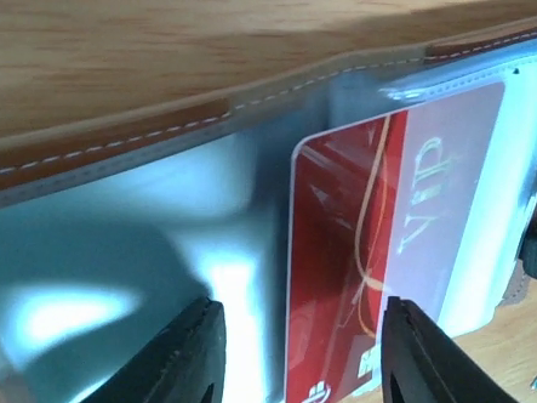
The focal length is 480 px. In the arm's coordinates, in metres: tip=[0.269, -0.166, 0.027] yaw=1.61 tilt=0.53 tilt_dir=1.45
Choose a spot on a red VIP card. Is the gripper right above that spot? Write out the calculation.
Red VIP card: pixel (383, 185)
Spot straight below the gripper: (289, 305)
Offset right in the image: about 0.022 m
Offset up in the image: about 0.023 m
Image right, in the arm's axes = (cos(yaw), sin(yaw)) = (cos(1.61), sin(1.61)) = (-0.039, 0.999)
Image up, in the arm's axes = (-sin(yaw), cos(yaw)) = (-0.999, -0.039)
Move = offset right * image right + offset up * image up = 0.022 * (-0.039, 0.999) + 0.023 * (-0.999, -0.039) = (-0.024, 0.021) m
Target = tip + move = (0.269, -0.166) + (-0.024, 0.021) = (0.245, -0.145) m
Length of the move = sqrt((-0.024)^2 + 0.021^2) = 0.032 m
Lined up (within 0.02 m)? 0.032 >= 0.02, so no
